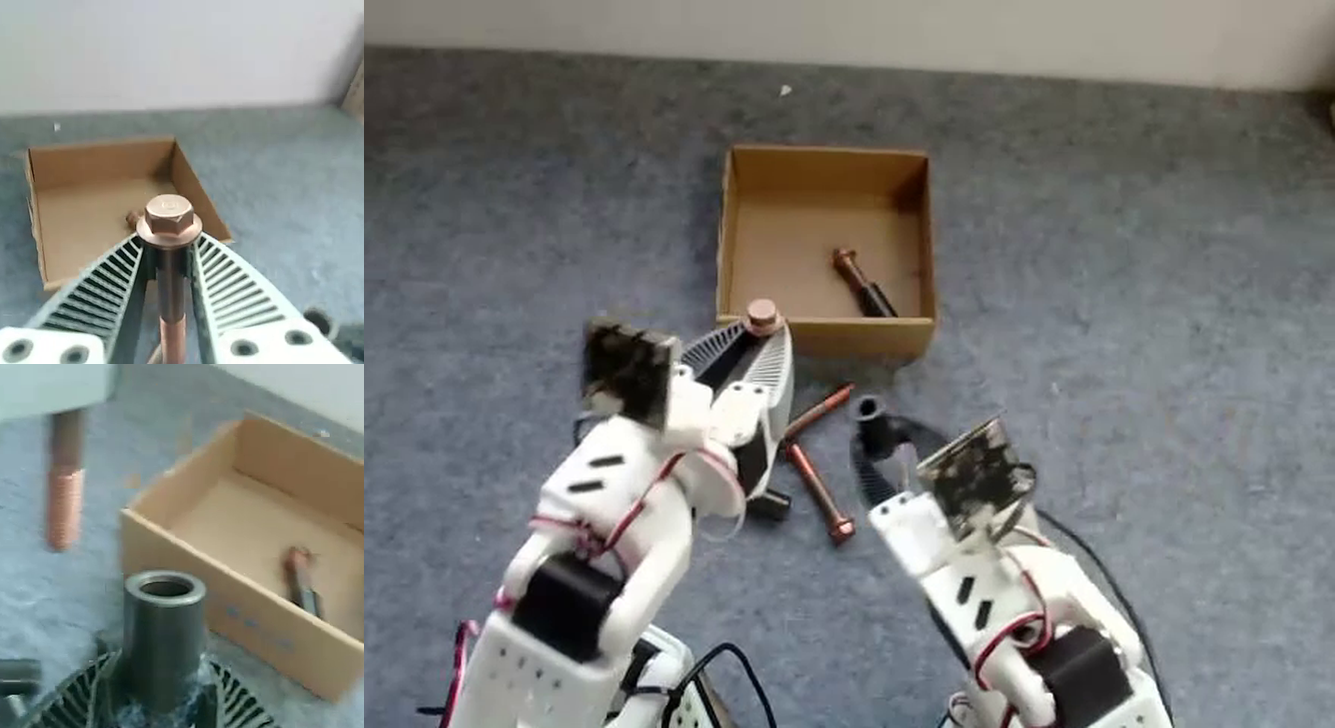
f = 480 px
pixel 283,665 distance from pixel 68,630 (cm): 12
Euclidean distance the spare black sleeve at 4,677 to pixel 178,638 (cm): 16
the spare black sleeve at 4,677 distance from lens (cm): 23
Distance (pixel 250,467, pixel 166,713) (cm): 30
